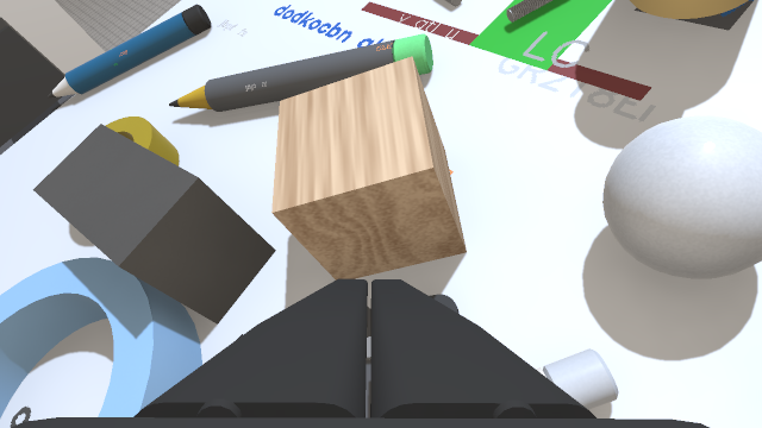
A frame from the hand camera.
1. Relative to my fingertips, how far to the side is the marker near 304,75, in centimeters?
2.9 centimeters to the left
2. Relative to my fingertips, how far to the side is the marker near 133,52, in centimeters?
14.5 centimeters to the left
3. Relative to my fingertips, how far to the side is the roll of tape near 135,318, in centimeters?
7.5 centimeters to the left
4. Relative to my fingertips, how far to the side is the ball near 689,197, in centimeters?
6.8 centimeters to the right
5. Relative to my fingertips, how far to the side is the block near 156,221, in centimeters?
6.2 centimeters to the left
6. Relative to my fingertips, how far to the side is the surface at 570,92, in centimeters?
7.4 centimeters to the right
